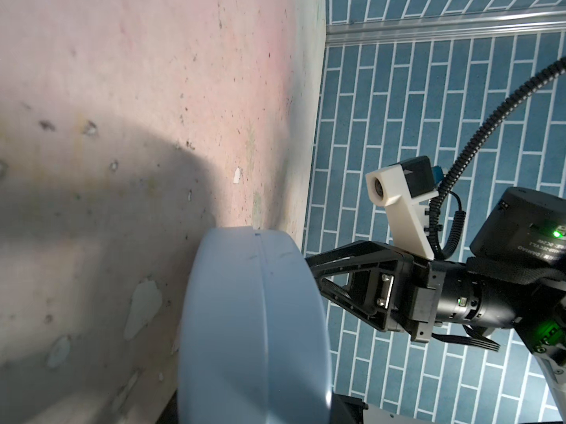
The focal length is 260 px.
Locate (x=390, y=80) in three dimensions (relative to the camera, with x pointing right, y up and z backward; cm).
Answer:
(25.7, 30.0, -70.0)

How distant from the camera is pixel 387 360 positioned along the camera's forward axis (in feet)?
2.28

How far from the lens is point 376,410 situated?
0.41m

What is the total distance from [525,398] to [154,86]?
92.2cm

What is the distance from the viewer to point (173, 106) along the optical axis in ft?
0.30

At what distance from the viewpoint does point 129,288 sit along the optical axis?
0.260ft

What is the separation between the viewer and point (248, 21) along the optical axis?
0.514 ft

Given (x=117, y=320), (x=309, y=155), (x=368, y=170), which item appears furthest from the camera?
(x=368, y=170)

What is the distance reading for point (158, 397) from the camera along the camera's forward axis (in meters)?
0.10

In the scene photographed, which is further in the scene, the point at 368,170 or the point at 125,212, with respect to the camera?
the point at 368,170

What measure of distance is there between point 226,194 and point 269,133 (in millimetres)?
103

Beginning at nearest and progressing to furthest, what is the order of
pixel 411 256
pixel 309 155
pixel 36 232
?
pixel 36 232, pixel 411 256, pixel 309 155

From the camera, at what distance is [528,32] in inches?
25.53

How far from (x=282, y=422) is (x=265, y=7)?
0.713 ft

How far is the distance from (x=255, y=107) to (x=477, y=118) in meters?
0.67

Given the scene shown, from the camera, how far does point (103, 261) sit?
0.223 ft

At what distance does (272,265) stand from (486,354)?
79.6cm

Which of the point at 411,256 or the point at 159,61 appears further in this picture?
the point at 411,256

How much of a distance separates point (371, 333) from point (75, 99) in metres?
0.77

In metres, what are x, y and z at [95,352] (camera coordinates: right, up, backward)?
(-0.054, -0.038, -0.068)

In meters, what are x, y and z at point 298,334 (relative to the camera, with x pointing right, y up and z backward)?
(0.004, -0.031, -0.071)

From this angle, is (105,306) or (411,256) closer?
(105,306)

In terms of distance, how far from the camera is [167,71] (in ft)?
0.29
